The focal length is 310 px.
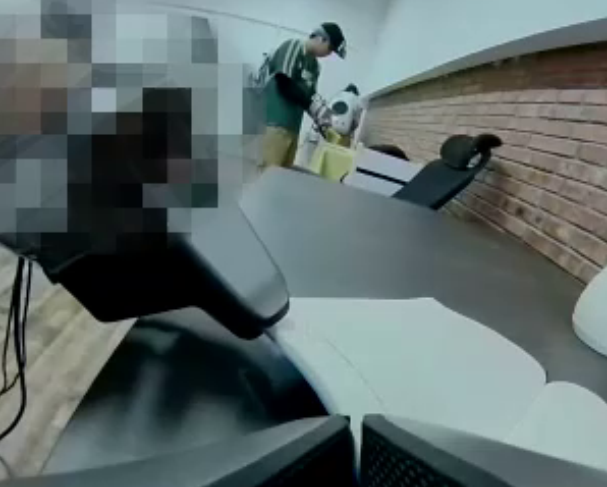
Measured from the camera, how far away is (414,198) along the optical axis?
109.1 centimetres

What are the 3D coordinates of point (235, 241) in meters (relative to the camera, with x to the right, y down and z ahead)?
(-0.032, -0.001, 0.145)

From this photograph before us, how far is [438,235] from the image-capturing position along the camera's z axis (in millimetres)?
607

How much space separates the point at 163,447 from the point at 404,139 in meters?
2.56

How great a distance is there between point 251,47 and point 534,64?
4267 millimetres

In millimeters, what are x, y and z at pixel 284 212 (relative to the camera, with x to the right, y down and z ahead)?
(-32, -49, 498)

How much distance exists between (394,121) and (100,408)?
3091mm

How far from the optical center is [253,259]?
148 millimetres

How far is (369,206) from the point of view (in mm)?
682

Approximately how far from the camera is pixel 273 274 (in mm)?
152

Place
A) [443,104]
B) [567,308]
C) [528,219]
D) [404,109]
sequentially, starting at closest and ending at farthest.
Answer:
1. [567,308]
2. [528,219]
3. [443,104]
4. [404,109]

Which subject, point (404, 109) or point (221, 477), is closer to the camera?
point (221, 477)

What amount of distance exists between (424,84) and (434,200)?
5.621ft

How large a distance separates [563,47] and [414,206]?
819 millimetres

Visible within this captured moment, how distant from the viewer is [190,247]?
0.441 ft

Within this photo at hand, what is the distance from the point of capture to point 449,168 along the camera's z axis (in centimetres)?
107.3

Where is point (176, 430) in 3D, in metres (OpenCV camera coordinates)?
(-0.069, 0.095, 0.143)

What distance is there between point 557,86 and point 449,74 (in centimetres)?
109.2

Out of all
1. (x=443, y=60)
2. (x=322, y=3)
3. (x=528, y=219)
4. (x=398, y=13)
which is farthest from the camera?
(x=322, y=3)

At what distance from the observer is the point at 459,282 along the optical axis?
1.309ft

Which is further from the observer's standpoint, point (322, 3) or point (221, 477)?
point (322, 3)

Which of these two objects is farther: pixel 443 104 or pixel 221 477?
pixel 443 104

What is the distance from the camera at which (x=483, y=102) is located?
4.099 ft
